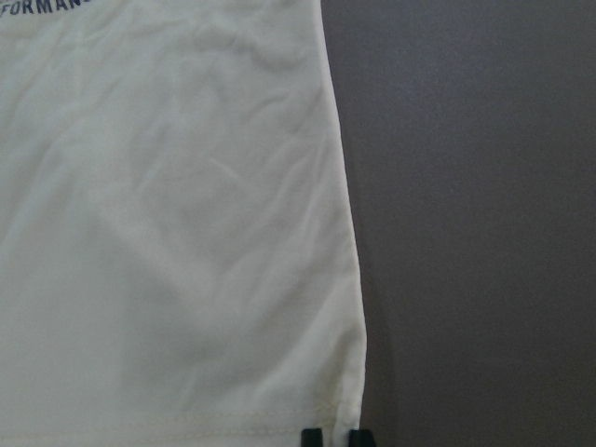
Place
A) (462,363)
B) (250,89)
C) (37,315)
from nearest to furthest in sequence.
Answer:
1. (462,363)
2. (37,315)
3. (250,89)

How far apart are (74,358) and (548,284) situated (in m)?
0.190

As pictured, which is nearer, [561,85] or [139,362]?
[139,362]

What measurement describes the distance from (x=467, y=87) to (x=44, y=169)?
201 mm

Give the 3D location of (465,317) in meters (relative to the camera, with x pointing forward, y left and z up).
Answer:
(0.165, -0.064, -0.036)

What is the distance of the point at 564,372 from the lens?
15.5 cm

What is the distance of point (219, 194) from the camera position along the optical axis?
0.629 feet

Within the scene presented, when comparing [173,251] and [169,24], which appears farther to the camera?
[169,24]

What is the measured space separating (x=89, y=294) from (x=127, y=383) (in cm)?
4.1

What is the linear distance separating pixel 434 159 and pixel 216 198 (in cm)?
9.7

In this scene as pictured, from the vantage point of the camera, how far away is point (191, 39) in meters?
0.223

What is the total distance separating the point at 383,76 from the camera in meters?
0.203

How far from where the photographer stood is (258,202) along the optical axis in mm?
188

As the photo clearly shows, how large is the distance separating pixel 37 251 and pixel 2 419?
0.069 metres

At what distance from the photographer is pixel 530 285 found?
0.545ft

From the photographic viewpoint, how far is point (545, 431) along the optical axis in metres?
0.150

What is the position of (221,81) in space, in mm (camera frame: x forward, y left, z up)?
(212, 38, 69)

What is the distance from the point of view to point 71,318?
180 mm

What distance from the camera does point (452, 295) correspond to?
168 millimetres

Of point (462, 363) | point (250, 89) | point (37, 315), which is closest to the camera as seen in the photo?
point (462, 363)

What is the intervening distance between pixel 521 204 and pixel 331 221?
0.078 meters

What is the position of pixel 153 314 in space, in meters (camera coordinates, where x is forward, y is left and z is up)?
(0.177, 0.060, -0.038)

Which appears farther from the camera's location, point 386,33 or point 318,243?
point 386,33
